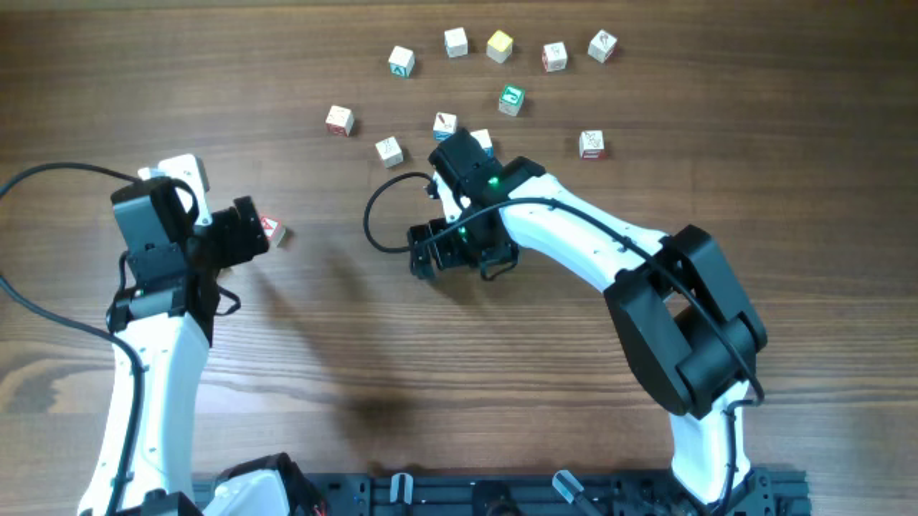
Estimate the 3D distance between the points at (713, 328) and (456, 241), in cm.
36.5
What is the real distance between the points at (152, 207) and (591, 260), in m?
0.389
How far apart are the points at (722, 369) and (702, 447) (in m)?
0.122
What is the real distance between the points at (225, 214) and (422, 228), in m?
0.237
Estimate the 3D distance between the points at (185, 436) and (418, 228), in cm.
40.8
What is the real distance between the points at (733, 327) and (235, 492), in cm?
47.3
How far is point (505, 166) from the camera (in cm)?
67.6
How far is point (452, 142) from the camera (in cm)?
72.3
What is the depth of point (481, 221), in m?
0.664
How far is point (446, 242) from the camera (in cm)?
81.3
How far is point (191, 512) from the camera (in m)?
0.417
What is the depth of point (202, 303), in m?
0.578
